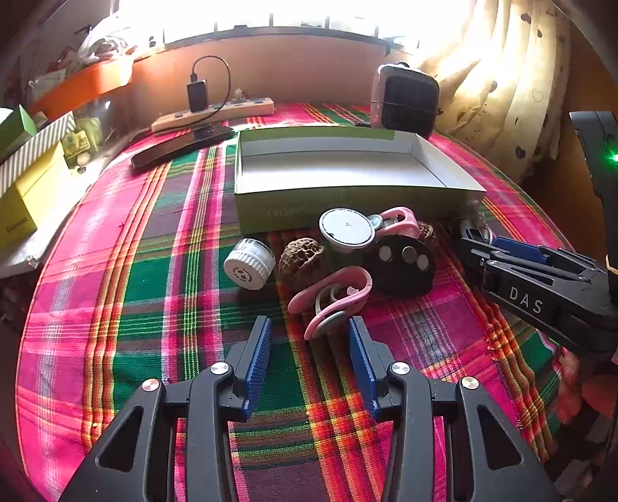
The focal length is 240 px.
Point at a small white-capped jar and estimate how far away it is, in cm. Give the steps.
Position in the image: (249, 265)
Opposite edges: (230, 251), (269, 276)
Apparent span = √((269 - 230)² + (276 - 251)²) = 46 px
Actual span ≈ 2.6 cm
Depth = focal length × actual span / apparent span = 240 × 2.6 / 46 = 13.6 cm
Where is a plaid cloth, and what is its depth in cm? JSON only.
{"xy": [155, 290], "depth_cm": 13.8}
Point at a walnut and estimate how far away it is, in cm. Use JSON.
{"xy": [299, 257], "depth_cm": 12.9}
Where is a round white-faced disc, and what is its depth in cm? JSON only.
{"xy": [347, 229], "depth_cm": 13.8}
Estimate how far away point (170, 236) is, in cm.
17.1
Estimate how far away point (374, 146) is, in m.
0.28
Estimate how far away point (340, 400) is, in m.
0.10
